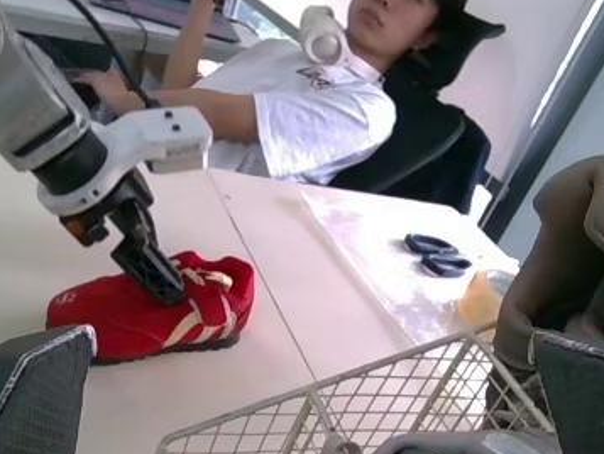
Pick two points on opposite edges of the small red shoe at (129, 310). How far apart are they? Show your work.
Physical span ≈ 16.3 cm
Edges: (47, 322), (253, 293)
Apparent span = √((253 - 47)² + (322 - 293)²) = 208 px
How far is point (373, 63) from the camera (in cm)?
110.7
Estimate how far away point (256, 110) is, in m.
0.979
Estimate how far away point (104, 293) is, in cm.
46.9
